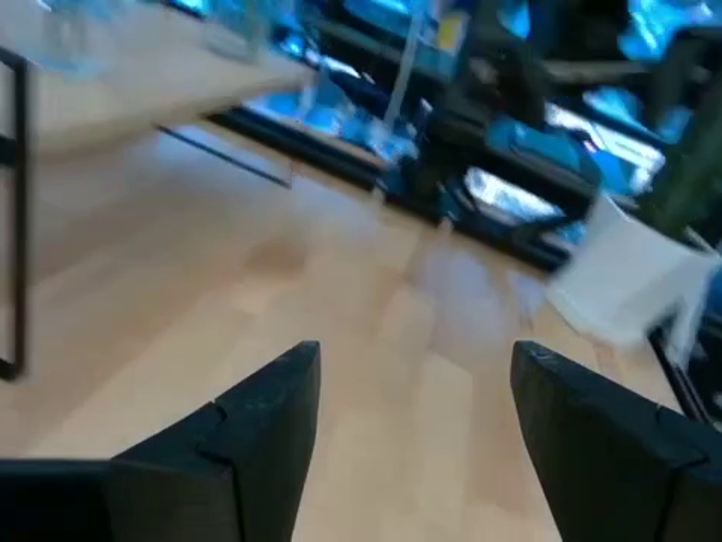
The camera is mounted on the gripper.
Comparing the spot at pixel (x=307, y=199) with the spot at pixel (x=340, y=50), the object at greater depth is the spot at pixel (x=340, y=50).
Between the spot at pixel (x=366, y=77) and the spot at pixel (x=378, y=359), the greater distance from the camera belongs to the spot at pixel (x=366, y=77).
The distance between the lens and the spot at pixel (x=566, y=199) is 96 cm.
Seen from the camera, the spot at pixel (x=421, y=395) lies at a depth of 39 cm.
